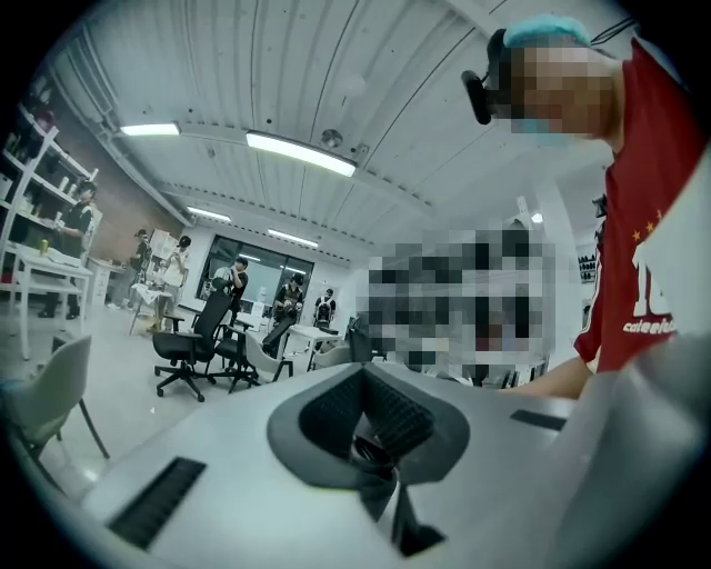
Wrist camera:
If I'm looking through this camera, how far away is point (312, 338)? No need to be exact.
2.0 meters
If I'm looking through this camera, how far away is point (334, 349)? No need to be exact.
1.6 meters
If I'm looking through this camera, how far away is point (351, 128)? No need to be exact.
1.4 meters
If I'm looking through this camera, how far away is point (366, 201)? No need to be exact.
2.6 meters
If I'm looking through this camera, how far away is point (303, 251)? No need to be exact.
5.0 meters
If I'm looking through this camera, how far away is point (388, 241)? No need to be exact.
3.6 meters
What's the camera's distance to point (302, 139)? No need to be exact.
1.5 meters
